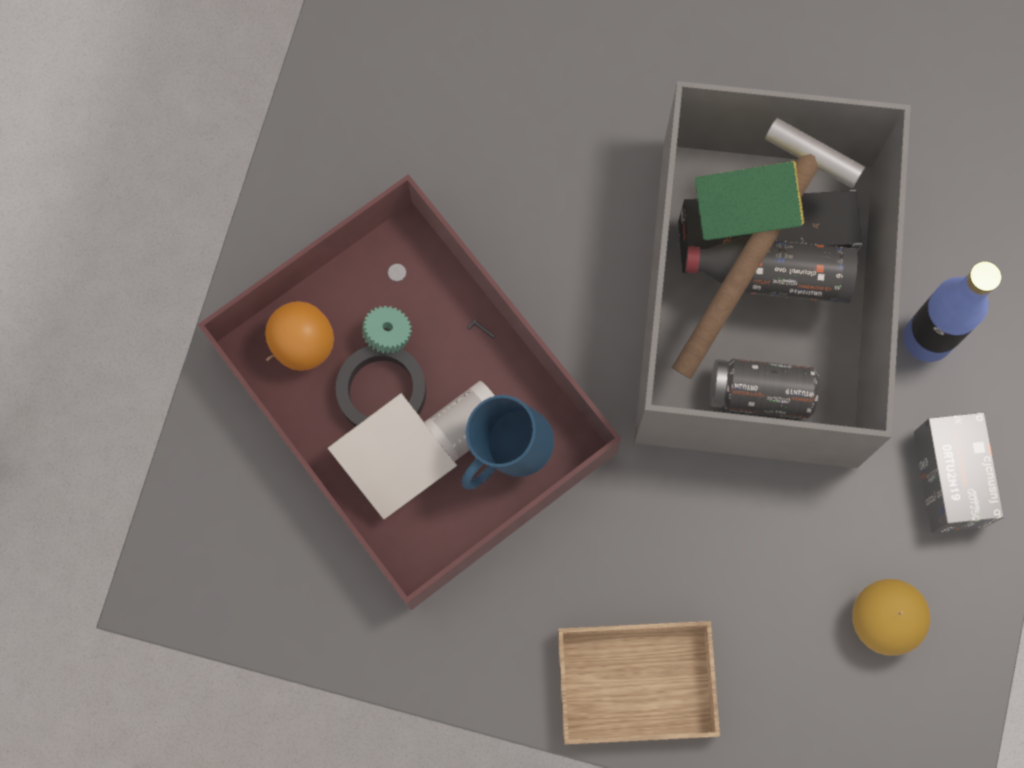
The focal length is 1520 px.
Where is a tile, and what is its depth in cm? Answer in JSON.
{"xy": [392, 456], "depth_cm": 170.7}
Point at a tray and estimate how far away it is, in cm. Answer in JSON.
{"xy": [638, 682], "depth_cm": 169.9}
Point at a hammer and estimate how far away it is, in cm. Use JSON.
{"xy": [763, 240], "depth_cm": 166.6}
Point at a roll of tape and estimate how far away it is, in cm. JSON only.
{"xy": [371, 357], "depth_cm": 177.2}
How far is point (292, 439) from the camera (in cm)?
177.1
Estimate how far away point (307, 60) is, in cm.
189.3
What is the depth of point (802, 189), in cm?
166.8
